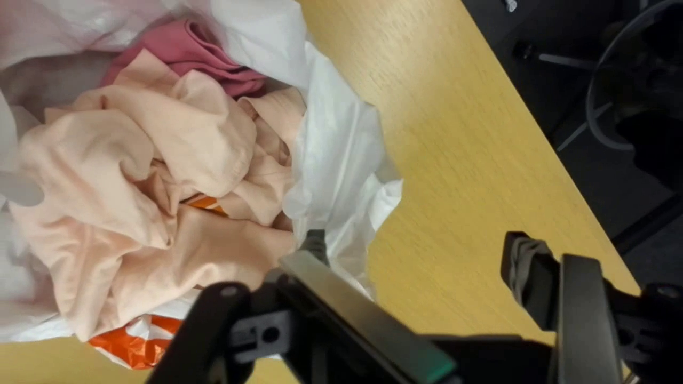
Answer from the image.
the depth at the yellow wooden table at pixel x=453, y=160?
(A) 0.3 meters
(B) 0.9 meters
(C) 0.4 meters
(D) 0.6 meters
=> (C)
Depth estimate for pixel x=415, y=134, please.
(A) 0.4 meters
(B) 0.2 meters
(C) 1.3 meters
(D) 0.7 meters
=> (A)
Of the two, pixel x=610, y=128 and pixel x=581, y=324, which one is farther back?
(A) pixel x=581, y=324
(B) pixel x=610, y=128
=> (B)
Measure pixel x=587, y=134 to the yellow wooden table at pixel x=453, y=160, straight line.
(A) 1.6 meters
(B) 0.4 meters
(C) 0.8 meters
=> (A)
